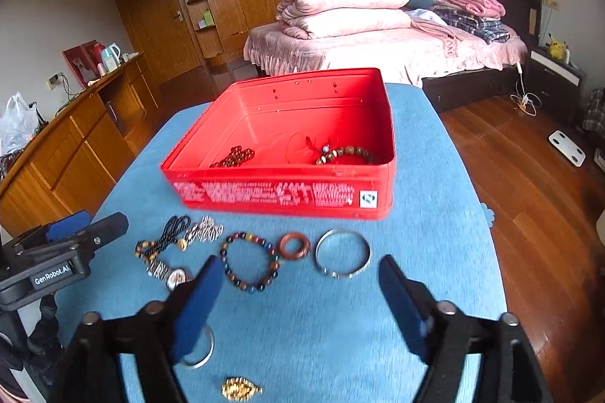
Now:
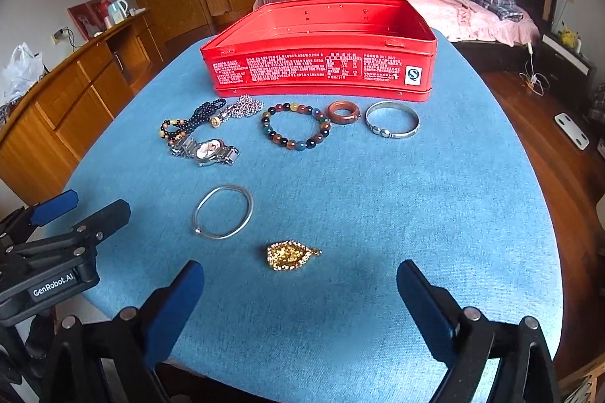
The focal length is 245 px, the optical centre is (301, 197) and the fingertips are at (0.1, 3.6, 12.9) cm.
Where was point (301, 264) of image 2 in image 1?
[248, 397]
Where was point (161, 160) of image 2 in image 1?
[139, 278]
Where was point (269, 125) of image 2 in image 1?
[226, 259]
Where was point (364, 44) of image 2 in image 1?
[312, 175]
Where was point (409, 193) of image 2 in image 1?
[344, 342]
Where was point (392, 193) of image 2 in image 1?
[328, 343]
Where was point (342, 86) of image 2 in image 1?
[296, 210]
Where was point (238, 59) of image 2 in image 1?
[195, 182]
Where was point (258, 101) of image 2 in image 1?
[218, 226]
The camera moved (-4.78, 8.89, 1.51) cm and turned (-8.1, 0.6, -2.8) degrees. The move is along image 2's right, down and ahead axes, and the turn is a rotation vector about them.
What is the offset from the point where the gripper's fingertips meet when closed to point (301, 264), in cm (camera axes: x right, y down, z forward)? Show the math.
In image 1: (248, 397)
Lens distortion: too large to triangulate
Depth ~ 14.0 cm
Right of the camera = (x - centre x) * depth / focal length = (301 - 301) * 14.0 / 245 = 0.0 cm
Down from the camera = (y - centre y) * depth / focal length = (264 - 197) * 14.0 / 245 = 3.8 cm
Offset = (right, down, depth) - fingertips = (0.0, 3.8, 14.0) - (0.1, 3.6, 12.9) = (-0.1, 0.2, 1.1) cm
Between the fingers? maybe
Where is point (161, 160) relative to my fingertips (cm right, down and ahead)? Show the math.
In image 1: (139, 278)
Lens distortion: too large to triangulate
Depth ~ 22.1 cm
Right of the camera ~ -14.4 cm
Down from the camera ~ -3.7 cm
Offset = (right, down, depth) - fingertips = (-14.4, -3.7, 22.1) - (0.1, 3.6, 12.9) = (-14.5, -7.3, 9.2) cm
Between the fingers? no
